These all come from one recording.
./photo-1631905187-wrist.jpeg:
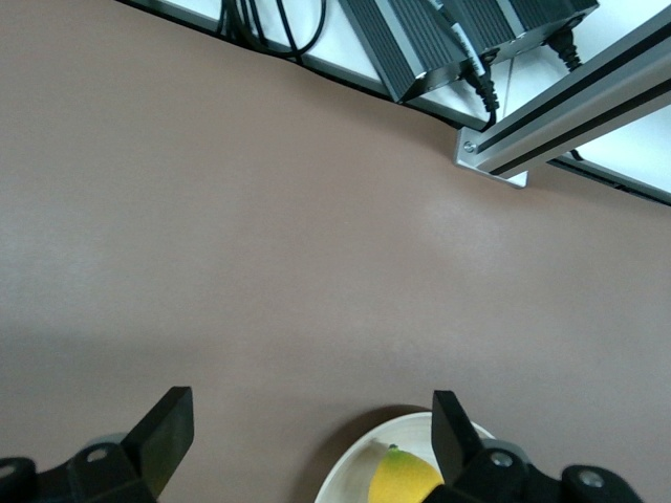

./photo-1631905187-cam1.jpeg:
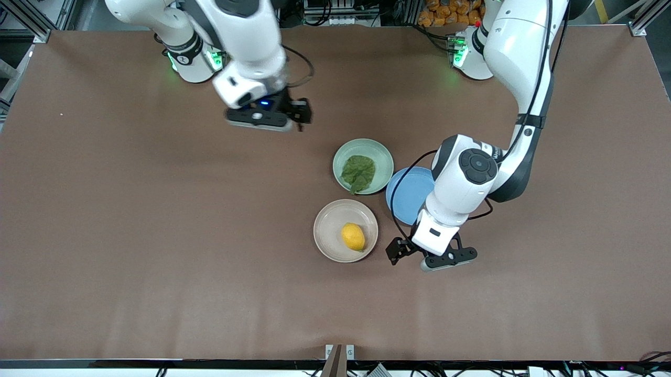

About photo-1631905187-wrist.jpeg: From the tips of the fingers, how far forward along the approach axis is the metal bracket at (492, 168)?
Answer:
23.9 centimeters
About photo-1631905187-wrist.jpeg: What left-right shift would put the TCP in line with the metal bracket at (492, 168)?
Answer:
Right: 15.8 centimeters
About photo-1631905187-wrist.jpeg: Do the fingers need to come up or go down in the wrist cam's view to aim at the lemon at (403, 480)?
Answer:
Down
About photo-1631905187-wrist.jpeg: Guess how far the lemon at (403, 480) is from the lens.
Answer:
28.6 centimeters
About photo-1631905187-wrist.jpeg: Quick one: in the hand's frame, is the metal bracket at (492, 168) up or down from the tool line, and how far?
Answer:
Up: 12.7 centimeters
